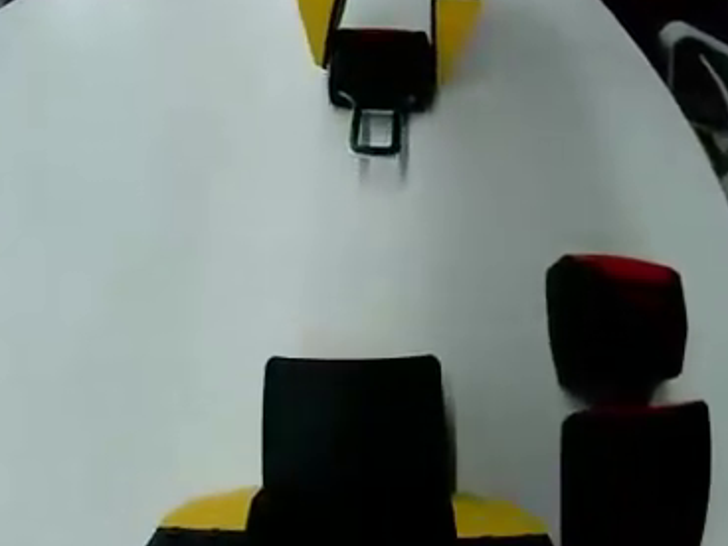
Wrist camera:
> depth from camera for the point at column 115, row 95
Answer in m. Reply in plain English.
The depth at the point at column 115, row 95 is 0.213m.
> Let me know the depth of the point at column 151, row 432. Answer in m. Reply in plain English.
Seen from the camera, the point at column 151, row 432 lies at a depth of 0.128m.
> How far off is the point at column 548, row 347 from whoever took this picture in m? Reply in plain English.
The range from the camera to the point at column 548, row 347 is 0.141m.
